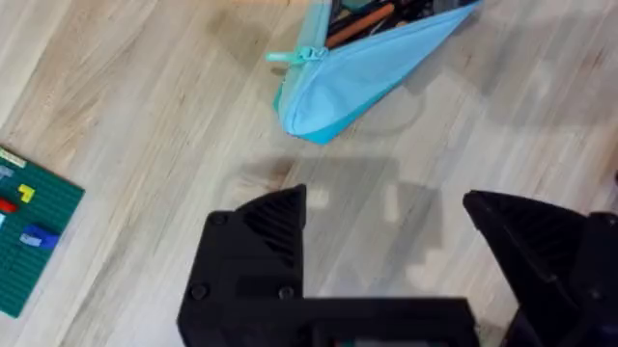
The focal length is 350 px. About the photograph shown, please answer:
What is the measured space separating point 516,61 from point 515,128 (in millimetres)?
78

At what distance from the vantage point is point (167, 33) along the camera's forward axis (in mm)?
407

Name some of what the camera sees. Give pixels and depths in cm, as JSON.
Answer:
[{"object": "green plate", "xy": [28, 226], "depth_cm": 38.2}, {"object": "bag", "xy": [367, 66], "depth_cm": 32.4}]

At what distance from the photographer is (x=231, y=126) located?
0.397 metres

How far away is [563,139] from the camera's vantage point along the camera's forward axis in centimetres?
39.0

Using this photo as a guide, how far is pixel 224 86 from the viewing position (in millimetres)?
401

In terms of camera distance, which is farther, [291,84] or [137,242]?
[137,242]

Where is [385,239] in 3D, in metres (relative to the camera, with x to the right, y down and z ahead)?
(0.087, 0.068, 0.384)

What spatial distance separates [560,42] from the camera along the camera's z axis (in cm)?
39.9

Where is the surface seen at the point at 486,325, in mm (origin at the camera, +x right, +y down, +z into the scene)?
(191, 157, 374)

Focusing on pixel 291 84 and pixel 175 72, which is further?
pixel 175 72

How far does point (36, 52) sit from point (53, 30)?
0.107 ft

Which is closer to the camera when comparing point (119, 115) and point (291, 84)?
point (291, 84)

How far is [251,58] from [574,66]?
0.365m

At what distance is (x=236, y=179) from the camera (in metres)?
0.392

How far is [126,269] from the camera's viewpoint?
38.6 cm

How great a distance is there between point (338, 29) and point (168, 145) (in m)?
0.223

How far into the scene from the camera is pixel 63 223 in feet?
1.278
